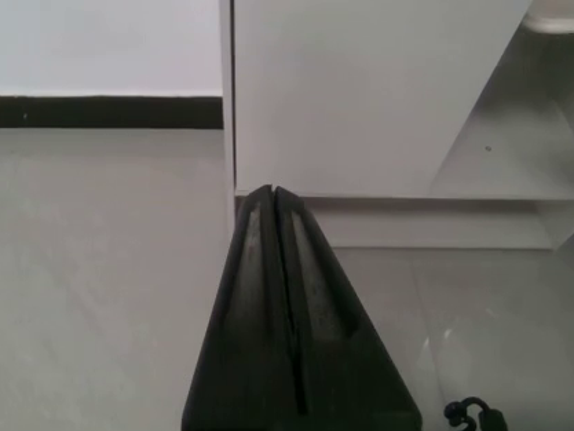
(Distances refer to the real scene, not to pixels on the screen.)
range pixel (x=201, y=134) to pixel (x=48, y=11) - 10.8 inches
farther target (pixel (x=372, y=87), pixel (x=516, y=426)) - Pixel (x=516, y=426)
pixel (x=474, y=91) observed depth - 16.7 inches
distance from camera to pixel (x=201, y=134) - 28.6 inches
depth to pixel (x=52, y=120) - 27.1 inches
estimated depth of pixel (x=48, y=11) - 22.1 inches
point-to-point distance pixel (x=516, y=426)–pixel (x=424, y=170) - 12.0 inches
pixel (x=372, y=87) / pixel (x=474, y=91) distance - 3.6 inches
